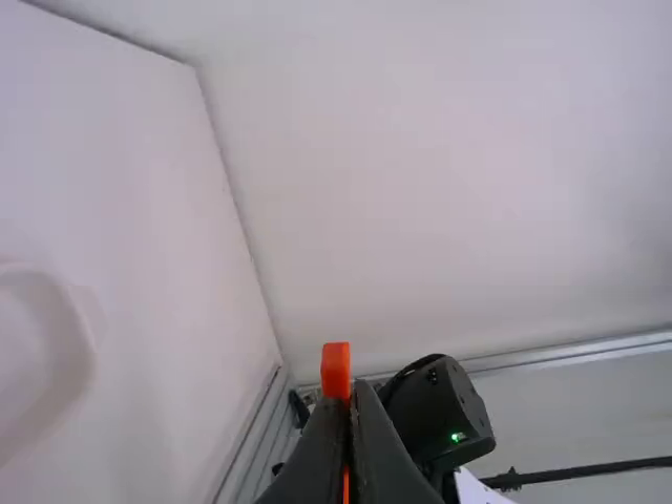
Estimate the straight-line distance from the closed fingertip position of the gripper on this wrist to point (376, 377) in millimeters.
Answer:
897

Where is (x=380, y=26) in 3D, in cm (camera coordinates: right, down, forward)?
(7.0, -45.1, 80.1)

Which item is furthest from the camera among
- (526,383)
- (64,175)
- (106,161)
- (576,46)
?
(526,383)

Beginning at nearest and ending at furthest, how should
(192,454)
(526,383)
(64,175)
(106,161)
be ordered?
1. (64,175)
2. (106,161)
3. (192,454)
4. (526,383)

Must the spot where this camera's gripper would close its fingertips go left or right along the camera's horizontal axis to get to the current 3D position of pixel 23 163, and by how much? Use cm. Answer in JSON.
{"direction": "left", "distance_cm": 32.8}

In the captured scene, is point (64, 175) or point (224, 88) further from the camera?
point (224, 88)

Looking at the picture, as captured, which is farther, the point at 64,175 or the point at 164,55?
the point at 164,55

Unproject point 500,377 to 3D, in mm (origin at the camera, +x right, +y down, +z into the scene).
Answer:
(350, 274, 922)

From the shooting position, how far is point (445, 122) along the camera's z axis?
83.4 centimetres

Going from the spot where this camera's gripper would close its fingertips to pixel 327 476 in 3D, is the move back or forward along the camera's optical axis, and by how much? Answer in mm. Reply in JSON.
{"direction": "back", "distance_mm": 37}

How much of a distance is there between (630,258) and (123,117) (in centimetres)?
98.8

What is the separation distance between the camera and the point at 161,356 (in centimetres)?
56.4

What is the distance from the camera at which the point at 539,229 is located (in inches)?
34.12

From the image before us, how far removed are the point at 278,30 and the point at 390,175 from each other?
0.367 m

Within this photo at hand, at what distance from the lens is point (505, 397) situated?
2.958ft

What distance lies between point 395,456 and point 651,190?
0.988 m

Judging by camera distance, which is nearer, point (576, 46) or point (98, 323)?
point (98, 323)

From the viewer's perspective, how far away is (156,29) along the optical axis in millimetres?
664

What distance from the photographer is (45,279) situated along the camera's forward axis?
0.369 m

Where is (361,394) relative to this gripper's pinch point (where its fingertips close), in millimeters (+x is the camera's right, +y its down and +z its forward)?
(3, -6, -11)

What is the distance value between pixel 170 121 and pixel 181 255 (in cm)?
24.9

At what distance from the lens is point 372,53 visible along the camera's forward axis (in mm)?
816

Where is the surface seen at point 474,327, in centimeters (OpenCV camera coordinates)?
(29.7, 16.4, 94.2)

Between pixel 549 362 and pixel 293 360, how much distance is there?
58.9cm

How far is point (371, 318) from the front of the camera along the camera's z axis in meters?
0.965

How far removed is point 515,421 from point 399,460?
3.109ft

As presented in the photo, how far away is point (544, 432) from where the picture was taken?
858 mm
